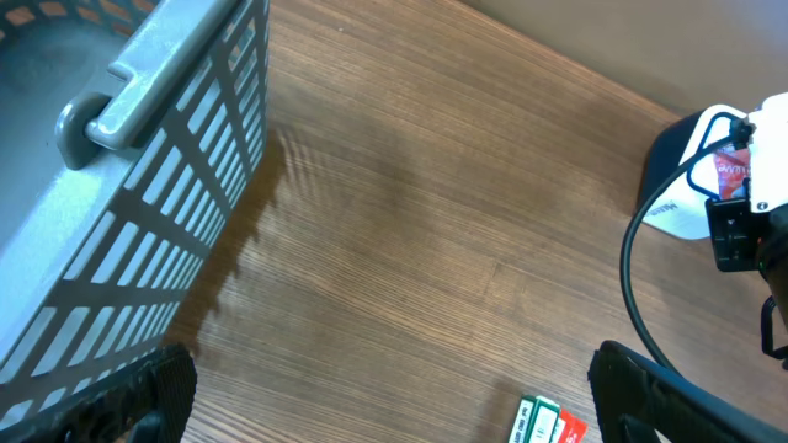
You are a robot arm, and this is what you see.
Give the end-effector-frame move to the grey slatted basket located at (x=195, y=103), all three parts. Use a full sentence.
The arm brings its fingertips to the grey slatted basket by translating the gripper 8.3 centimeters to the left, 4.4 centimeters up and 9.9 centimeters forward.
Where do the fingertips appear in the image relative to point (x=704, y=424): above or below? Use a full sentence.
In the image, the fingertips are above point (x=704, y=424).
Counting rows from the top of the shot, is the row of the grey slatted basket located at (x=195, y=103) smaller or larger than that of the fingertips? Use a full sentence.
The row number is smaller for the grey slatted basket located at (x=195, y=103).
